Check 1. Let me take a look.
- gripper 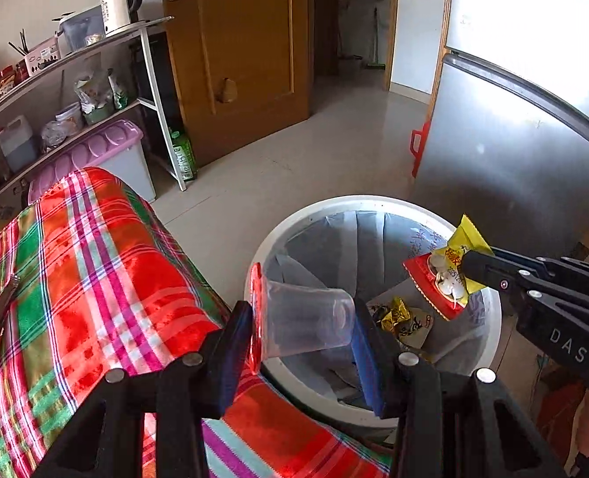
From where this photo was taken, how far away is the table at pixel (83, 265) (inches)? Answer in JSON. {"value_in": 7.2}
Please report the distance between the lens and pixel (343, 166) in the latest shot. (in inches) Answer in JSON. {"value_in": 47.0}
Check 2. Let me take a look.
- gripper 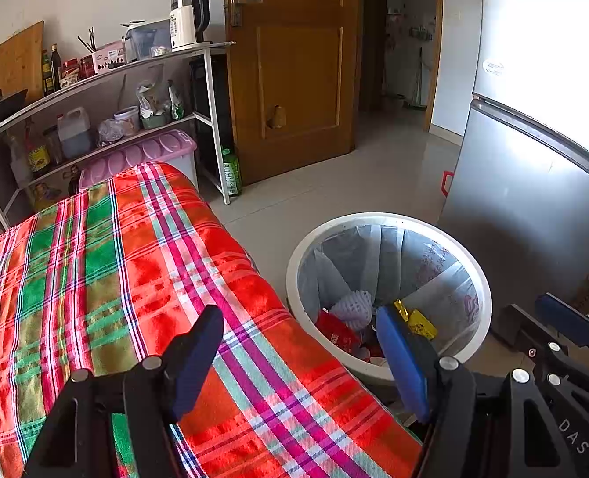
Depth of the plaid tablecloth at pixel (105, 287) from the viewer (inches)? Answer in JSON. {"value_in": 8.3}
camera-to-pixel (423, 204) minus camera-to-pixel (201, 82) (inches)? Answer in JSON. {"value_in": 7.1}
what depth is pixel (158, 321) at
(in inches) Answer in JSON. {"value_in": 7.4}
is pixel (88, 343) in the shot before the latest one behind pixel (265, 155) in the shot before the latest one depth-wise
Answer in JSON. {"value": false}
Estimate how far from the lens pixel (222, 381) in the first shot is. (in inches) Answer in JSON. {"value_in": 2.7}
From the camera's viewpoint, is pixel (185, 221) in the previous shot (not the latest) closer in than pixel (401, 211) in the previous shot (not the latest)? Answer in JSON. {"value": false}
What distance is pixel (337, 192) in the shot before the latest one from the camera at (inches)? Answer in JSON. {"value_in": 41.8}
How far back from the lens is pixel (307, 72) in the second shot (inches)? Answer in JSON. {"value_in": 45.9}
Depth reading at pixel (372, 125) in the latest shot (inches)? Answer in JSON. {"value_in": 86.1}
